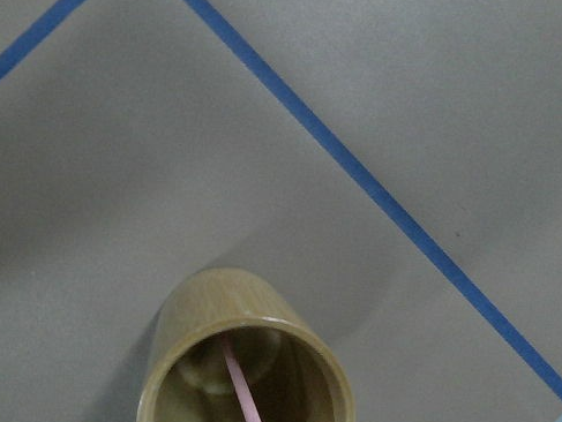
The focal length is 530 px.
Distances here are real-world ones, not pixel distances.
[request] dist the spot at pixel column 514, row 212 to the spot at pixel column 246, row 353?
[reply] It's about 192 millimeters.
[request] What's the depth of the spot at pixel column 514, row 212 in this frame?
[reply] Close to 348 millimeters.
[request] quick q: the spot at pixel column 407, row 78 under 720 millimeters from the cam?
[reply] Yep.
[request] What is the true 3D distance from the spot at pixel column 319, row 255 to the spot at pixel column 158, row 204?
[reply] They're about 102 millimeters apart.
